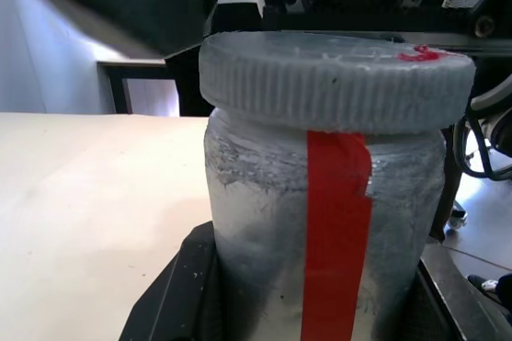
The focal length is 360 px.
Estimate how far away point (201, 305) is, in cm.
6.2
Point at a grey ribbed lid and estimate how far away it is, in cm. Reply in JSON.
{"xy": [398, 93], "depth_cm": 5.5}
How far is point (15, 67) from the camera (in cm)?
82.2
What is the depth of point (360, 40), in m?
0.070
